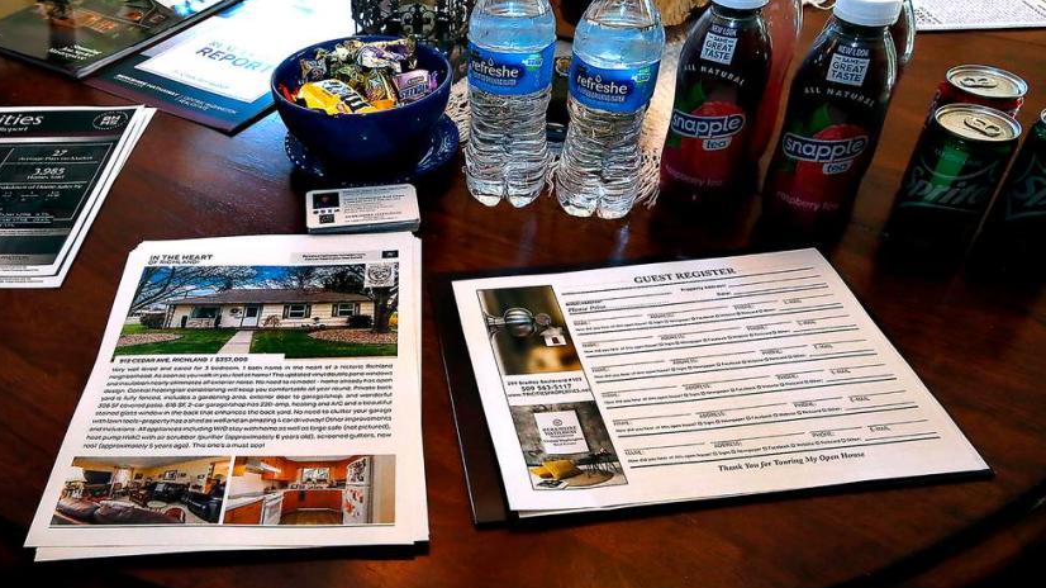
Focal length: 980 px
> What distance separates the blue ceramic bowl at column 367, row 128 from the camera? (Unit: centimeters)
71.4 cm
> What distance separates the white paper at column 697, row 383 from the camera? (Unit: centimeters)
59.6 cm
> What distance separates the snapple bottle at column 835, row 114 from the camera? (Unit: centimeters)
64.3 cm
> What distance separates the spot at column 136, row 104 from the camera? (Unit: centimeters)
87.2 cm
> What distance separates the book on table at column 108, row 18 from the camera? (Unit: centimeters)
99.6 cm
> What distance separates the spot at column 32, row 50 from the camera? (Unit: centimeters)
94.9 cm
